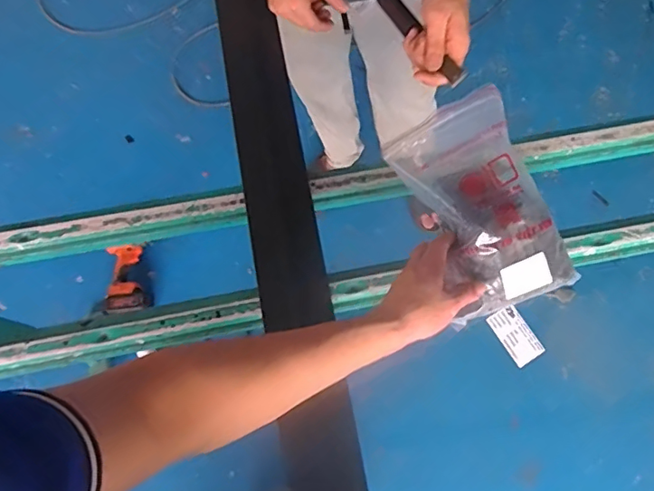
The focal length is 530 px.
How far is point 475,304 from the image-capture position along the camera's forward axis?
1.988ft

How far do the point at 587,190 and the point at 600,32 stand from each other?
0.669 meters

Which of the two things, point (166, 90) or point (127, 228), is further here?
point (166, 90)

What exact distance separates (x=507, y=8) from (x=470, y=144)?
1542 mm

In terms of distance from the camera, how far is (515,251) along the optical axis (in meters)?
0.592

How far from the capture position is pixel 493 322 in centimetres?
64.7

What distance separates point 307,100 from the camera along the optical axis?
124.9 centimetres

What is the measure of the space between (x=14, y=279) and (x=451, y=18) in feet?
4.891

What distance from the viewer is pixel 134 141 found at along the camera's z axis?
1.786 metres

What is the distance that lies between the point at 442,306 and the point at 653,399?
128.5 cm

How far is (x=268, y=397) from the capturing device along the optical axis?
1.551 ft

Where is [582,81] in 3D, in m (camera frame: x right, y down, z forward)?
(0.983, -0.629, 1.960)

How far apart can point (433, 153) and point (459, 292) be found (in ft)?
0.595

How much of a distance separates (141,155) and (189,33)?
0.478m

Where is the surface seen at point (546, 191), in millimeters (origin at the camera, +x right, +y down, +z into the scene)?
(693, -170, 1610)

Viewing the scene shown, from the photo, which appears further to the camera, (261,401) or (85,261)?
(85,261)

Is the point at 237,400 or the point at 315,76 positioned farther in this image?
the point at 315,76

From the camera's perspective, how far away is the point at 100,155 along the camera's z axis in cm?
178.9

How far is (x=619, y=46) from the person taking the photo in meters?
1.901

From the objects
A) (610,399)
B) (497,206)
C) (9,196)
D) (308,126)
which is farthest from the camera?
(9,196)

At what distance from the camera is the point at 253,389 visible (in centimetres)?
45.8

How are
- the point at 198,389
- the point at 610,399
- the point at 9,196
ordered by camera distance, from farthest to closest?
the point at 9,196
the point at 610,399
the point at 198,389

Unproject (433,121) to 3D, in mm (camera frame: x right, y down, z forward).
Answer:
(131, -151, 633)
